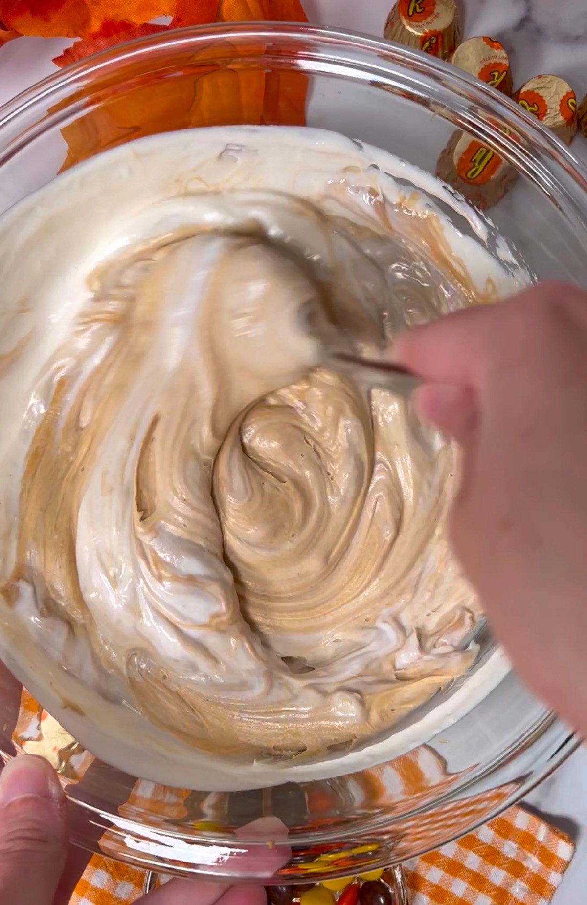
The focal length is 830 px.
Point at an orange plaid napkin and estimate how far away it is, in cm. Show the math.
Pixel: (430, 877)
Endpoints: (18, 745), (566, 859)
Span in pixels = √((566 − 18)² + (859 − 745)²) = 560 px
True span ≈ 22.0 cm
Depth = focal length × true span / span in pixels = 830 × 22.0 / 560 = 32.6 cm
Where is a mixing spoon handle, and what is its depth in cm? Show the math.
Pixel: (380, 373)
Endpoints: (333, 355), (417, 386)
Span in pixels = √((417 − 333)² + (386 − 355)²) = 90 px
True span ≈ 3.5 cm
Depth = focal length × true span / span in pixels = 830 × 3.5 / 90 = 32.3 cm
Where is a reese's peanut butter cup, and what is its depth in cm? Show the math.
Pixel: (475, 170)
Endpoints: (445, 146), (505, 194)
Span in pixels = √((505 − 445)² + (194 − 146)²) = 77 px
True span ≈ 2.8 cm
Depth = focal length × true span / span in pixels = 830 × 2.8 / 77 = 30.2 cm
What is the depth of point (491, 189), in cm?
30.1
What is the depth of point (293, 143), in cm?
30.4
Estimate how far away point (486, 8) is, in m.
0.349
